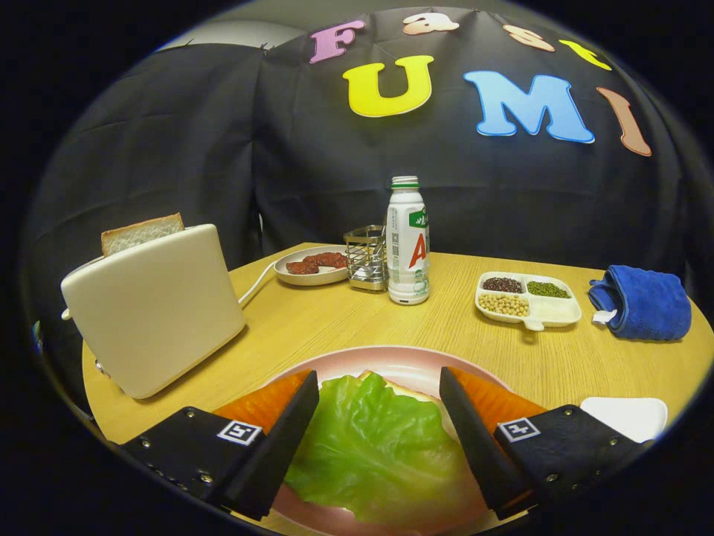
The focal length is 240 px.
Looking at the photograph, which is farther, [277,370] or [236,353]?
[236,353]

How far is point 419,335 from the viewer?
26.9 centimetres

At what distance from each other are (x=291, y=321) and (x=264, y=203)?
78.7 centimetres

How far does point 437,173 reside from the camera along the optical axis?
1.999ft

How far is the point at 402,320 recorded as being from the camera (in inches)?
12.06

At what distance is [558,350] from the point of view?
0.182m

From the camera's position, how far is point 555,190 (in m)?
0.457

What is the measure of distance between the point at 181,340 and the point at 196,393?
0.069 metres

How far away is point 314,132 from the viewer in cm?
73.0

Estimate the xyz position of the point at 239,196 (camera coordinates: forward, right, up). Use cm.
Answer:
(88.5, -49.2, 33.7)

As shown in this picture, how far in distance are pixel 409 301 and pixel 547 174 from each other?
1.843ft

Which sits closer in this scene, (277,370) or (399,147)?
(277,370)

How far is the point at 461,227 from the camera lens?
0.627m

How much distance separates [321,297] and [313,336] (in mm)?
120

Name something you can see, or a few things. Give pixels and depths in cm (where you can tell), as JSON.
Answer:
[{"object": "divided white dish", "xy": [530, 301], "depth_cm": 26.9}, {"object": "white tray", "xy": [631, 415]}, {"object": "leafy greens", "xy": [375, 447], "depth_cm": 10.0}, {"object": "round wooden table", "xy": [360, 327], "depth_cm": 30.2}, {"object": "wire metal holder", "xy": [366, 257]}, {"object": "cream toaster", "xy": [155, 310]}]

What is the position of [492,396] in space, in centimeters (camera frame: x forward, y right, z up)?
(8.9, 6.4, -7.2)

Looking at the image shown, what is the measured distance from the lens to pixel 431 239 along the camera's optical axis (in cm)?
67.9

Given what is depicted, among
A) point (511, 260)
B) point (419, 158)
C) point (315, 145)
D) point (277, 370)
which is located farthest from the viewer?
point (315, 145)
